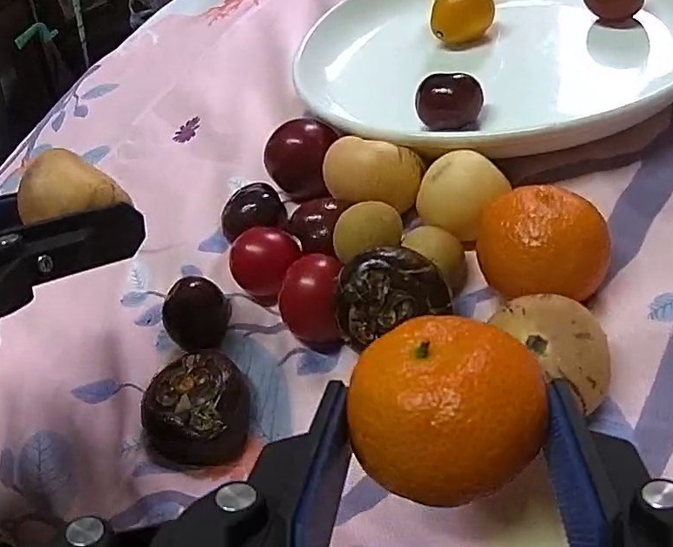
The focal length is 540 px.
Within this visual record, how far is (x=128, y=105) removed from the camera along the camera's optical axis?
1.523ft

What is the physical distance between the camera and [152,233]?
1.012ft

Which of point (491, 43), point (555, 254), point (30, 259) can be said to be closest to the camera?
point (30, 259)

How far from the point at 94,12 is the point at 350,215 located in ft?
6.067

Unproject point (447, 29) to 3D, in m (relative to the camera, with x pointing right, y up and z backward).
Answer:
(0.063, 0.151, -0.301)

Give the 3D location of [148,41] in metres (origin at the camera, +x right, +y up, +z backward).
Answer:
(-0.236, 0.269, -0.573)

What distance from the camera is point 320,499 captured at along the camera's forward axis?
0.284ft

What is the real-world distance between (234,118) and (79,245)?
23.4cm

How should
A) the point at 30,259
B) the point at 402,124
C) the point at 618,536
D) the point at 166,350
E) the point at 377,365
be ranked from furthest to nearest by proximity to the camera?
the point at 402,124
the point at 166,350
the point at 30,259
the point at 377,365
the point at 618,536

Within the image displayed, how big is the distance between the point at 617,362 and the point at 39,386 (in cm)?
26.8

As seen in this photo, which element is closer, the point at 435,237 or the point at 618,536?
the point at 618,536

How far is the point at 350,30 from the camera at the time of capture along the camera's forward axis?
1.136 feet

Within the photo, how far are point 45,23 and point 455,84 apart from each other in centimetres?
205.8

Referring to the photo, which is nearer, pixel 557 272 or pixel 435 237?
pixel 557 272

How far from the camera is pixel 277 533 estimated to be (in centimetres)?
7.5

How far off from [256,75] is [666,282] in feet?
1.105

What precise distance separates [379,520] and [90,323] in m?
0.199

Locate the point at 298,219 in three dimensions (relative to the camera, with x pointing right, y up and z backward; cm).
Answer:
(-1.7, 2.3, -23.0)

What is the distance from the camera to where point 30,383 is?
0.251 metres

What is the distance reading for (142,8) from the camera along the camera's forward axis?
1420 millimetres

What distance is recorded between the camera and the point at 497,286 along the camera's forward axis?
176 mm

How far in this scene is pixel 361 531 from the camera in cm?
15.4

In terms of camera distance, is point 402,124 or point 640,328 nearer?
point 640,328
